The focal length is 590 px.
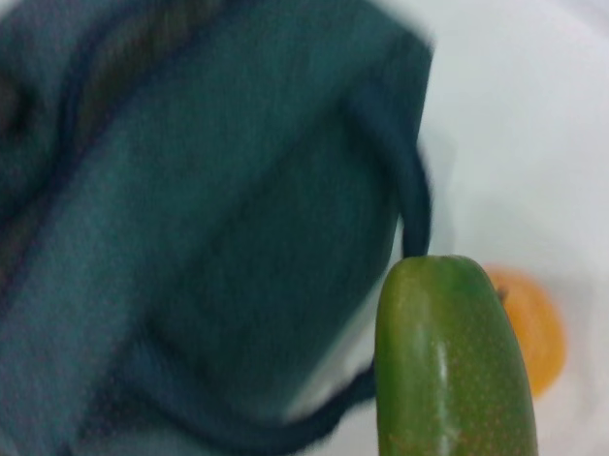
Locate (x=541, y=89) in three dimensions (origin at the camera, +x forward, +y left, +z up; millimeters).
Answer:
(408, -164, 96)

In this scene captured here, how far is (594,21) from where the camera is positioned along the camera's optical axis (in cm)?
39.5

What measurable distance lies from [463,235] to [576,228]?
0.071m

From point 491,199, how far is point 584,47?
0.136 metres

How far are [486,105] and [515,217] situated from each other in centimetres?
8.5

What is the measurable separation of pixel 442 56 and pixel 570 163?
0.118m

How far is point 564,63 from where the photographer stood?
41.3 centimetres

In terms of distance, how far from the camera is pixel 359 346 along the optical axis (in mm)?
344

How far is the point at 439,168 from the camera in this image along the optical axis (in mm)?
395

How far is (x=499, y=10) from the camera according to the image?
1.433 ft

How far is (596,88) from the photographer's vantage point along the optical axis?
40.2 cm

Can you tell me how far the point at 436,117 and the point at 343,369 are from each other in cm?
18.8

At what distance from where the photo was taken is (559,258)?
368 millimetres

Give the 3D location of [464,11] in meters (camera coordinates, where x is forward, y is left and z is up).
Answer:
(0.440, -0.119, 0.162)

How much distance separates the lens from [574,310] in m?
0.357

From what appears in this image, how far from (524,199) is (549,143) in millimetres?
45

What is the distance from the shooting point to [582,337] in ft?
1.153

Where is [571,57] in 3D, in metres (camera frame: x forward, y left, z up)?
(0.414, -0.187, 0.120)
